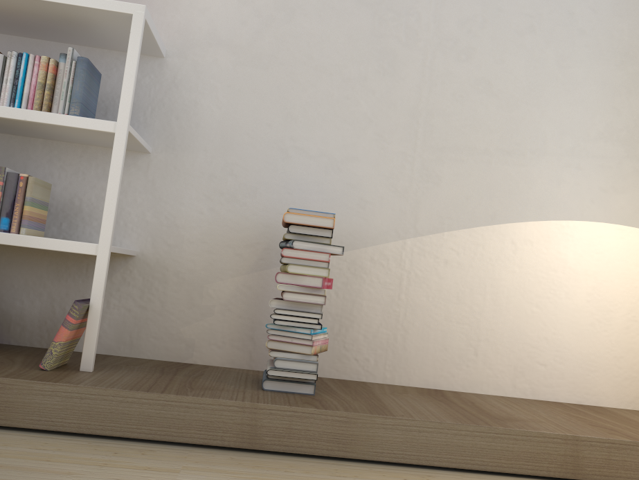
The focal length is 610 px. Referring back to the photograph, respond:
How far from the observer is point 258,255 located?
2.79 meters

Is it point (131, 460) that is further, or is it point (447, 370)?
point (447, 370)

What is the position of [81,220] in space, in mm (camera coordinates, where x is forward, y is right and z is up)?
(2739, -1053, 86)

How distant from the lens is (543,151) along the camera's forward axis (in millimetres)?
2925

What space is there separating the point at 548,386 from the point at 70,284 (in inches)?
87.5

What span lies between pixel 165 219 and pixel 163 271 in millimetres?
233

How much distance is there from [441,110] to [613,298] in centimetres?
122

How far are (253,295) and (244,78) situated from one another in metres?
1.00

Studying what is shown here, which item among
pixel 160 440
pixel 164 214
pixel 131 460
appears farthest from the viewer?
pixel 164 214

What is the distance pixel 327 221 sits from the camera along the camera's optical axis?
237 centimetres

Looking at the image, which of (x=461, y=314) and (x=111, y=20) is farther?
(x=461, y=314)

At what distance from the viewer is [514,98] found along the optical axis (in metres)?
2.93

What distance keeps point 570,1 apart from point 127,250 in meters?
2.40

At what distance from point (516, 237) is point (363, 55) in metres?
1.12

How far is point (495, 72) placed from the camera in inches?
115

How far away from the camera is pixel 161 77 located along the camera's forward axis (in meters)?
2.80

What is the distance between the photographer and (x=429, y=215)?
113 inches

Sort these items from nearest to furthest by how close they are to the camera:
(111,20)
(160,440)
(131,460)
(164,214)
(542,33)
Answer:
1. (131,460)
2. (160,440)
3. (111,20)
4. (164,214)
5. (542,33)

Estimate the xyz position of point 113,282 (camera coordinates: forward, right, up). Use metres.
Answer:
(2.73, -0.91, -0.19)

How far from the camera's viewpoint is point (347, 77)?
2872 millimetres

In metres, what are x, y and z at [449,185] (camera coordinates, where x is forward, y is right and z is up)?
(2.88, 0.61, 0.26)

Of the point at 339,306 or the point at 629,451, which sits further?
the point at 339,306

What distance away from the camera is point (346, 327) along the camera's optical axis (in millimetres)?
2801
